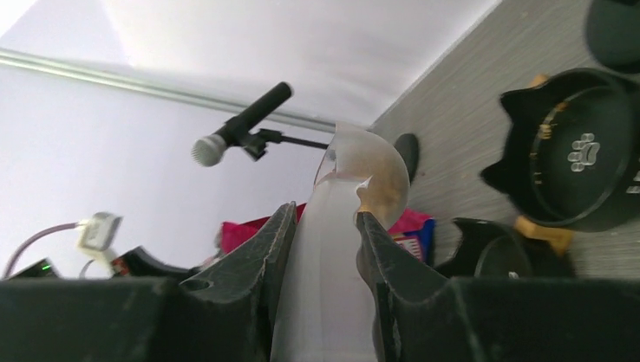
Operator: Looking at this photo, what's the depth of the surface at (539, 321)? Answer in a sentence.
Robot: The surface at (539, 321) has a depth from the camera of 1.2 in.
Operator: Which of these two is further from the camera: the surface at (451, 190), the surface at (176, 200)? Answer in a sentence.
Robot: In terms of distance to the camera, between the surface at (451, 190) and the surface at (176, 200) the larger belongs to the surface at (176, 200).
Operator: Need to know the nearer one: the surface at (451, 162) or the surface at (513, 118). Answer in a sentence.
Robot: Between the surface at (451, 162) and the surface at (513, 118), the one more in the foreground is the surface at (513, 118).
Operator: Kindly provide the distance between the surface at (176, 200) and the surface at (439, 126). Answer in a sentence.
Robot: A straight line from the surface at (176, 200) to the surface at (439, 126) would be 24.8 in long.
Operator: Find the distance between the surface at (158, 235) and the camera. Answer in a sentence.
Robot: From the lens, the surface at (158, 235) is about 34.8 in away.
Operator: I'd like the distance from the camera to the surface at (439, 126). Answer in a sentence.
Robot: From the viewpoint of this photo, the surface at (439, 126) is 23.7 in away.
